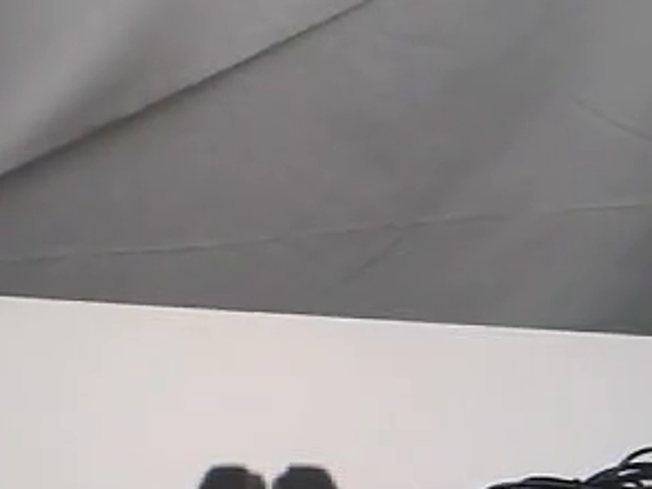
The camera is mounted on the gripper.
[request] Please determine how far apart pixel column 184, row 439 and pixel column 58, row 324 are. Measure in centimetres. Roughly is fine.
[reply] approx 18 centimetres
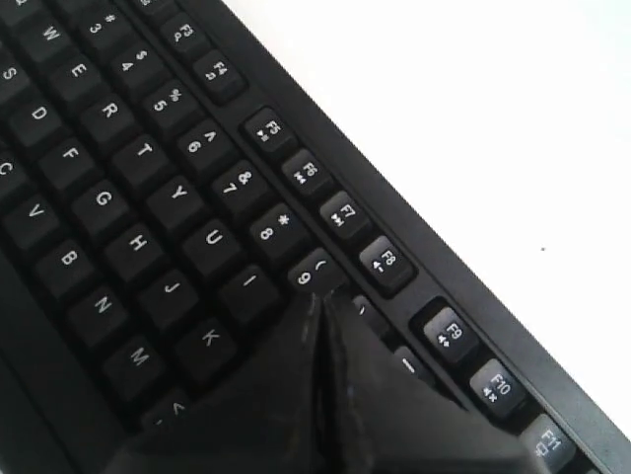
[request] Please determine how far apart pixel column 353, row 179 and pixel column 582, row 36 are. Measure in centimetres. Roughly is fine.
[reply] approx 12 centimetres
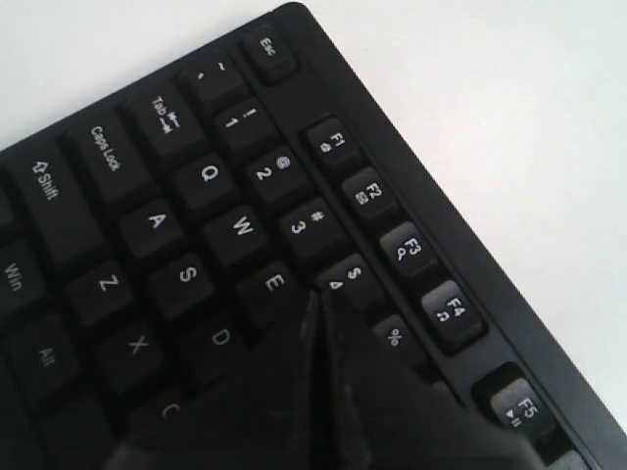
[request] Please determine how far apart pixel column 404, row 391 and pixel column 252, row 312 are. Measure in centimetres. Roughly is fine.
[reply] approx 6 centimetres
